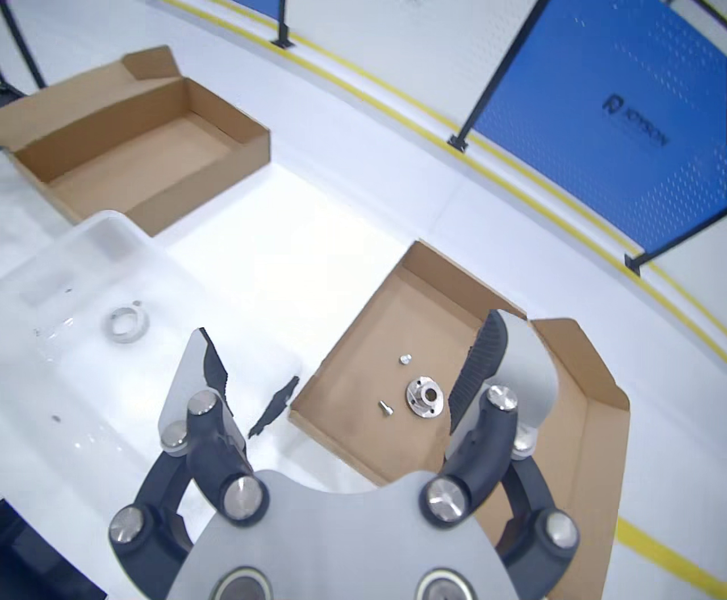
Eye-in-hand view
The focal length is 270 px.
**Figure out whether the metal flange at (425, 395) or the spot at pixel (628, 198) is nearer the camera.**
the metal flange at (425, 395)

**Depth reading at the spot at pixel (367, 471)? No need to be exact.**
296 millimeters

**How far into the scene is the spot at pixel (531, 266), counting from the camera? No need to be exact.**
1484 millimeters

